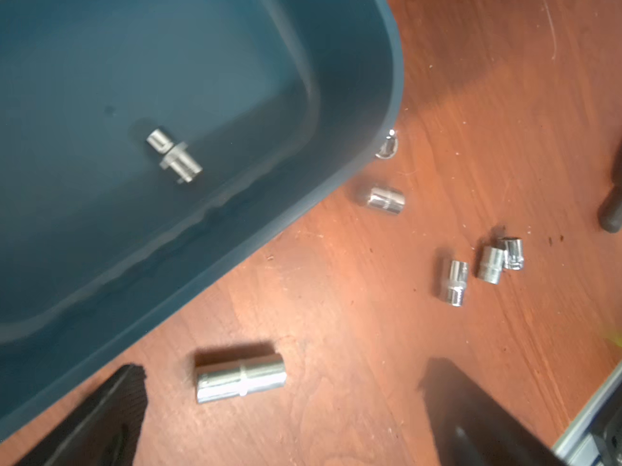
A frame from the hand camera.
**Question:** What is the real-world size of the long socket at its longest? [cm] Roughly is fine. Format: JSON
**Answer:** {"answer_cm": 5}

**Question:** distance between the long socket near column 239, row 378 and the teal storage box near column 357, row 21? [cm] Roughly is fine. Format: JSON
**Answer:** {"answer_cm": 18}

